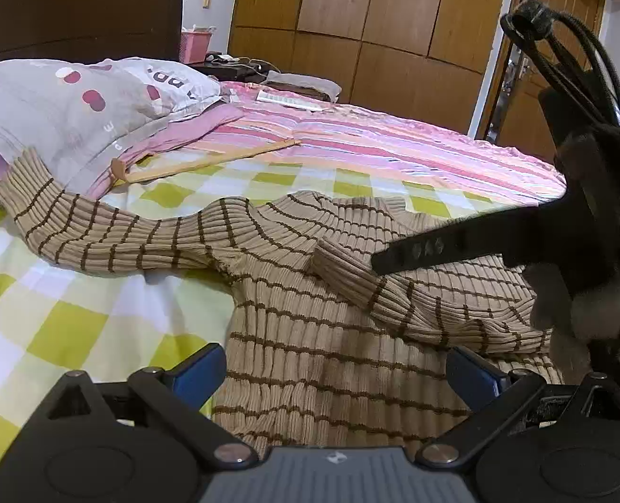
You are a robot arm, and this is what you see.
Along the viewing direction, how far away is the pink striped blanket near (404,146)? No need to be exact.
=> around 81 cm
Find the depth of the wooden stick near (205,160). No need to be exact.
=> around 53 cm
Please tell me the depth of the wooden wardrobe near (380,8) as seen from the camera. No need to be exact.
=> around 178 cm
How far is the grey pillow near (62,108) from where the picture was taken? No need to be exact.
=> around 34 cm
Let me check the distance from the pink basket near (196,44) to the wooden wardrobe near (380,8). No need to be exact.
=> around 122 cm
I need the actual distance from the wooden stick near (205,160) to the grey pillow near (62,108), not the on-screen one. No need to be exact.
=> around 24 cm
